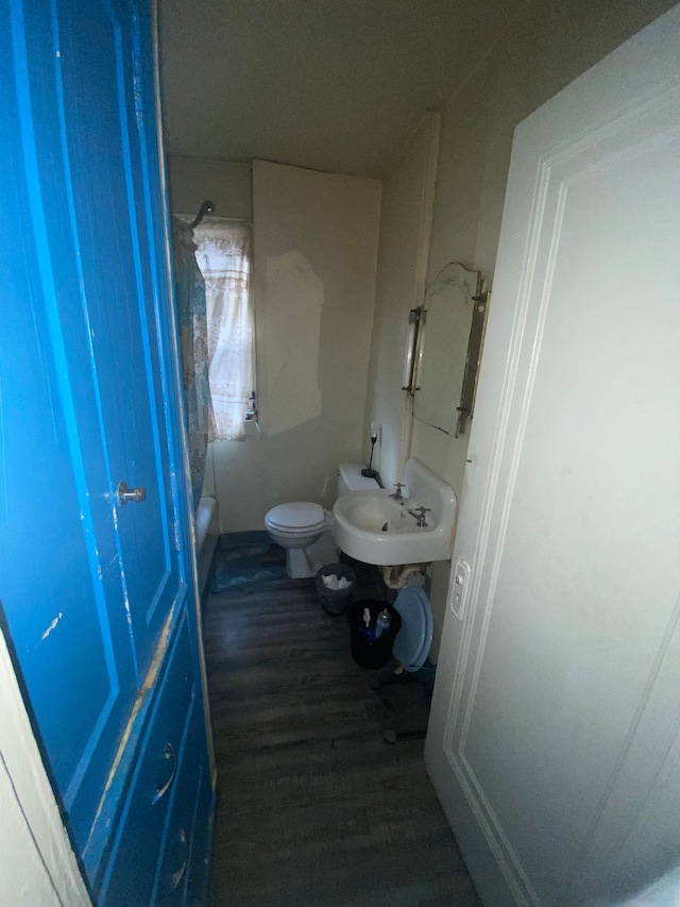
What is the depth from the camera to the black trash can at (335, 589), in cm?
215.4
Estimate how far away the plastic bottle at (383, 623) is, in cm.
176.5
